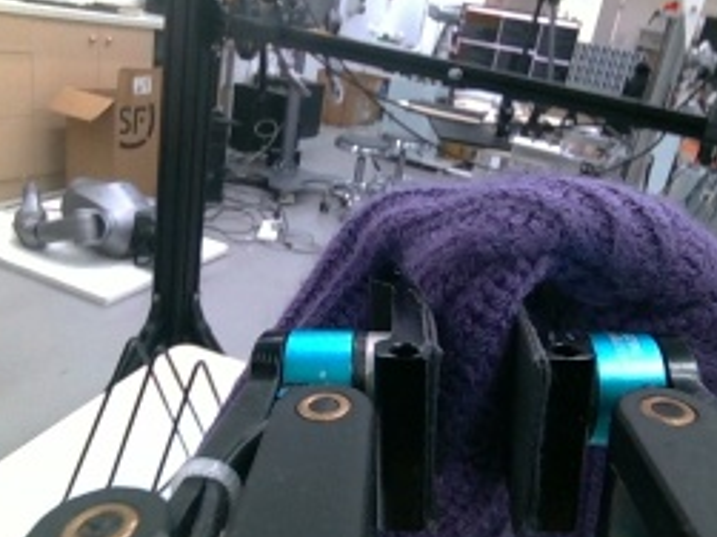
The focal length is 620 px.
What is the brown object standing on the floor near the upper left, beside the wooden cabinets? It is an open cardboard box.
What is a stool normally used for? A stool is normally used for sitting on.
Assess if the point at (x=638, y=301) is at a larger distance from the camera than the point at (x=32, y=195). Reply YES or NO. NO
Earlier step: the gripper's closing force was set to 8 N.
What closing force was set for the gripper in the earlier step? 8 N
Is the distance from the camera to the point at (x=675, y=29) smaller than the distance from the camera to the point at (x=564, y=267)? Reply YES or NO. NO
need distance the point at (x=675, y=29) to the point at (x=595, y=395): ~2.68 metres
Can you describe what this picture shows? A two-fingered gripper is positioned around a fold of purple knitted fabric, with a cluttered lab or workshop in the background.
